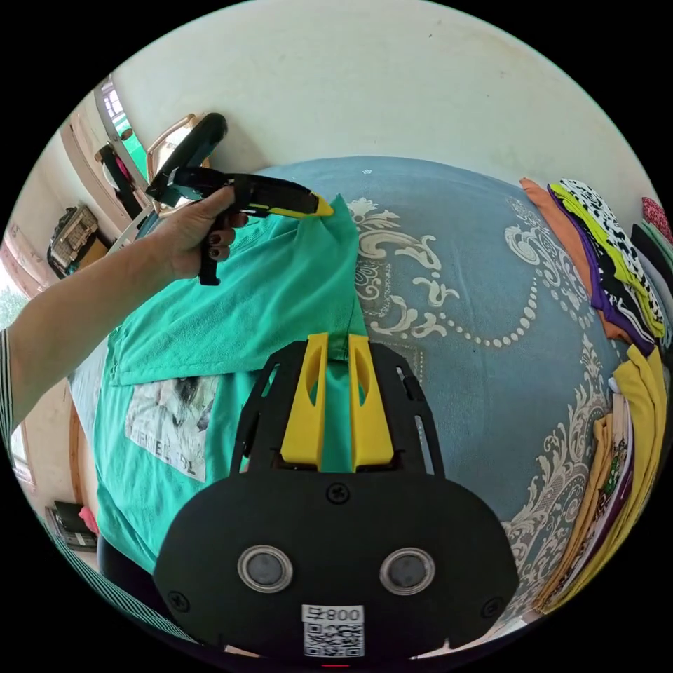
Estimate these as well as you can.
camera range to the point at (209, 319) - 0.27 m
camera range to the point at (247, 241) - 0.35 m
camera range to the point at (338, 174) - 0.43 m
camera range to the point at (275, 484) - 0.05 m
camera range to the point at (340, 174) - 0.44 m
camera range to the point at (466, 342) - 0.22 m
